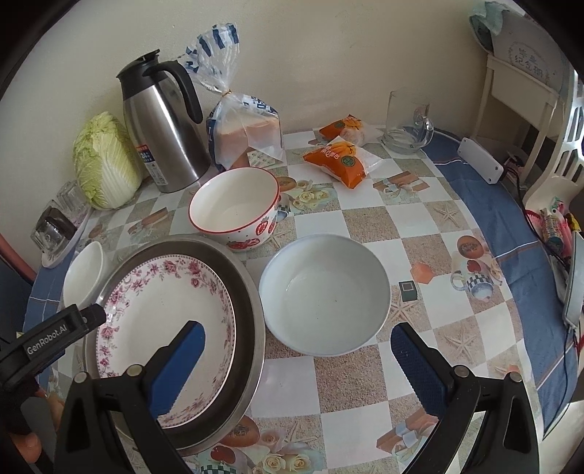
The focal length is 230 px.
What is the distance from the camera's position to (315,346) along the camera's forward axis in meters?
0.185

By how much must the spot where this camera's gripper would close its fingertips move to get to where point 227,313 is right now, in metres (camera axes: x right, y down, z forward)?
(-0.061, 0.013, 0.055)

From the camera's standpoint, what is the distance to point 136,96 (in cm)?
21.8

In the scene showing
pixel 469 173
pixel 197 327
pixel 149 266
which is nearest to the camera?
pixel 197 327

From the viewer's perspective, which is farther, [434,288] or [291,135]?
[291,135]

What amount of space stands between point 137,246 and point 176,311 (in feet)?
0.603

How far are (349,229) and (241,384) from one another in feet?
0.717

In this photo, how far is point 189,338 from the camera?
90 mm

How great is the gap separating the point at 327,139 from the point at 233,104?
0.211m

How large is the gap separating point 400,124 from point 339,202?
24.1cm

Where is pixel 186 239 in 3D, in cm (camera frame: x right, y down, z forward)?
(-12.2, -2.0, 22.7)

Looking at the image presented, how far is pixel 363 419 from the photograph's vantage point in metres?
0.163

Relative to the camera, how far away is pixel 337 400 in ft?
0.584

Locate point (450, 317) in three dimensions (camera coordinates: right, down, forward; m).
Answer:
(0.175, 0.068, 0.204)

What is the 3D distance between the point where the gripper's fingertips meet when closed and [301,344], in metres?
0.062

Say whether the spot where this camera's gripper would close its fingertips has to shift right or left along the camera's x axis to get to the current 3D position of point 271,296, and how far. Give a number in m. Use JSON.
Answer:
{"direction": "left", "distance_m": 0.023}

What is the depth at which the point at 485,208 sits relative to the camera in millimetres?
280

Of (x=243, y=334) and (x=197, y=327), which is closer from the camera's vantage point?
(x=197, y=327)

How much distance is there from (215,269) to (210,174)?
0.266 meters

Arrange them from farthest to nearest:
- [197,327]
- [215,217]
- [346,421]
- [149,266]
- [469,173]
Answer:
[469,173], [215,217], [149,266], [346,421], [197,327]

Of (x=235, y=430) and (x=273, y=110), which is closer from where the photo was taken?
(x=235, y=430)

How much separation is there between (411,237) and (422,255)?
0.029 metres

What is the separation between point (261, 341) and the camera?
0.158 m

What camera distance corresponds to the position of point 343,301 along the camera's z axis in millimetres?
218

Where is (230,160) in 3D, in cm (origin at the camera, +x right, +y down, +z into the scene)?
(-10.6, -15.4, 32.5)

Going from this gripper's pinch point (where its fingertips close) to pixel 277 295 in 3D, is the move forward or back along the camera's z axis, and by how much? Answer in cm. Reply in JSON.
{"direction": "forward", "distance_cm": 7.6}

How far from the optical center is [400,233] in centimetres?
27.1
